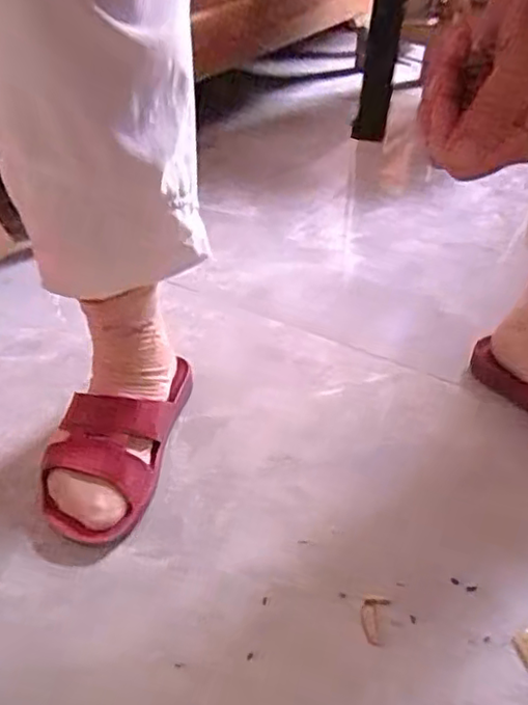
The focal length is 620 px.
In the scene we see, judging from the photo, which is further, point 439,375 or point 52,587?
point 439,375

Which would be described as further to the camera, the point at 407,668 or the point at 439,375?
the point at 439,375

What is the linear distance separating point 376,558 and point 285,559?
3.02 inches

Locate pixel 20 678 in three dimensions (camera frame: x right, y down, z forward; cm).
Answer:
(-17.2, 22.9, 39.3)

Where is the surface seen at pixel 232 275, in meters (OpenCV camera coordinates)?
(-0.042, -0.088, 0.890)

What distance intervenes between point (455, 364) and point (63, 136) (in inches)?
18.67

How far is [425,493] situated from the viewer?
22.64 inches

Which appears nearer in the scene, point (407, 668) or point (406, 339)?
point (407, 668)

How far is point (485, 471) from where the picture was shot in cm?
60.4

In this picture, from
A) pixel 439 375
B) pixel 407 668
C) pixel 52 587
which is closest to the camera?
pixel 407 668

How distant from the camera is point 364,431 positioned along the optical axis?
2.100ft

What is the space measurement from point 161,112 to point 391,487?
35.8 centimetres

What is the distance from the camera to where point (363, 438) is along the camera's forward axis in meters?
0.63

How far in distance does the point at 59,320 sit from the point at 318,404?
0.36m

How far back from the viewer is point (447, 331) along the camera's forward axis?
757mm

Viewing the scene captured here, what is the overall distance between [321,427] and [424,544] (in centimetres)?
17.5

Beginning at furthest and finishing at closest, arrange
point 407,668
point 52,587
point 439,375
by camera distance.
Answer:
point 439,375
point 52,587
point 407,668

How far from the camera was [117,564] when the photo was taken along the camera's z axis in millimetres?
489

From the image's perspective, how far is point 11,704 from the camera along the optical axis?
377mm

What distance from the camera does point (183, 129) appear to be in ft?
1.66

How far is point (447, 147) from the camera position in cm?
36.3

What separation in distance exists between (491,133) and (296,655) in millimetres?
349

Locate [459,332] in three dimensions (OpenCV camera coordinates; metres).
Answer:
(0.230, -0.012, 0.757)
